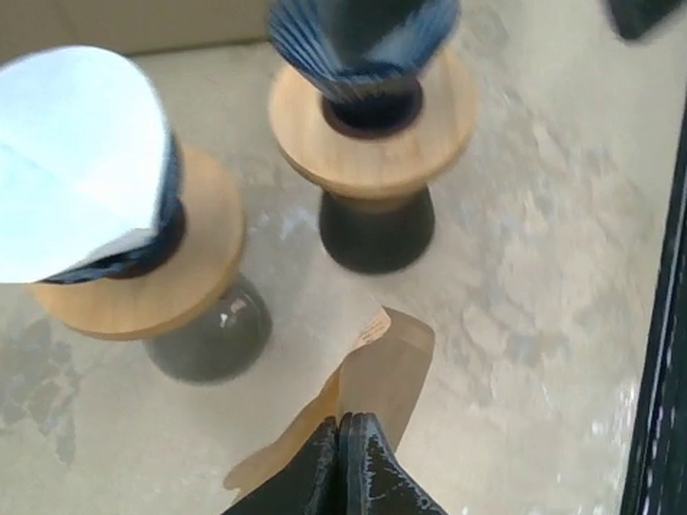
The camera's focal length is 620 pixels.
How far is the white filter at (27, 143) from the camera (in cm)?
26.5
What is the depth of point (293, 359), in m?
0.451
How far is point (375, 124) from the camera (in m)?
0.348
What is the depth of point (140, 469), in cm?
42.1
